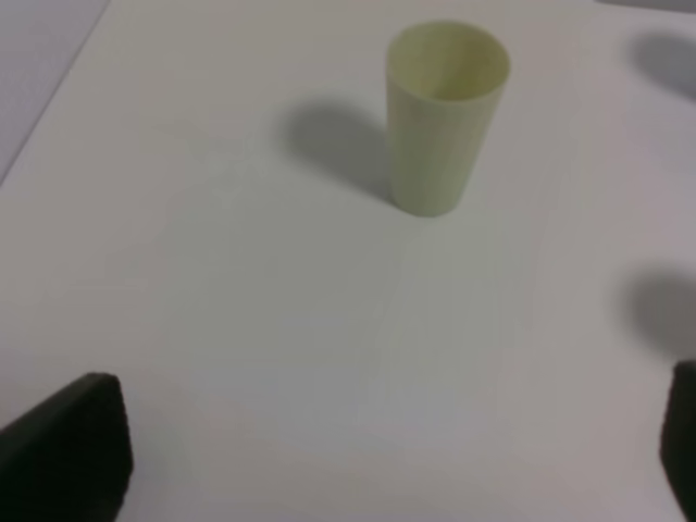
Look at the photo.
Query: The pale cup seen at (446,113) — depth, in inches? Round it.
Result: About 13 inches from the camera.
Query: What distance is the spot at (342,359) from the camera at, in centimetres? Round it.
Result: About 35 centimetres.
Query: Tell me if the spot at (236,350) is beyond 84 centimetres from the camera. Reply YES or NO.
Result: NO
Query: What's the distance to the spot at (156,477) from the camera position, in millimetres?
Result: I'd estimate 305 millimetres.
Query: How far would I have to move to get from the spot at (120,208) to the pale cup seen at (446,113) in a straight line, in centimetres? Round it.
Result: Straight line: 21 centimetres.
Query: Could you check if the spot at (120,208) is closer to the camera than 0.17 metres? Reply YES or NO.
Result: NO
